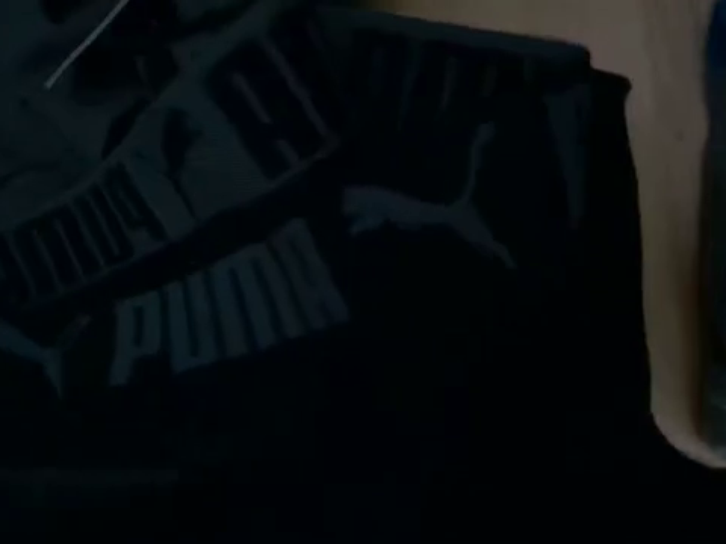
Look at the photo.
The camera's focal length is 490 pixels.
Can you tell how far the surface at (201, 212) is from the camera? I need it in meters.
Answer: 0.136 meters.
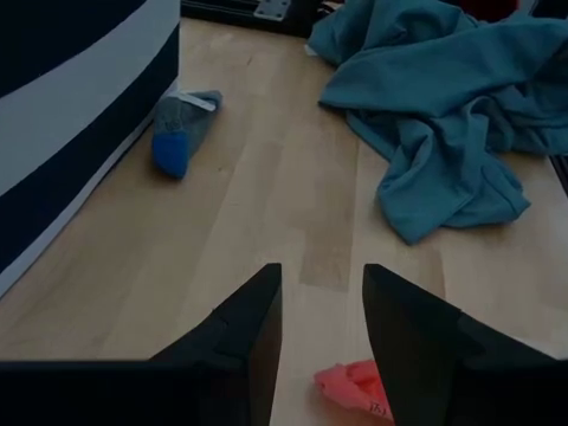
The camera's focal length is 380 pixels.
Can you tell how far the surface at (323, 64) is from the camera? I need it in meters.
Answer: 0.591 meters.
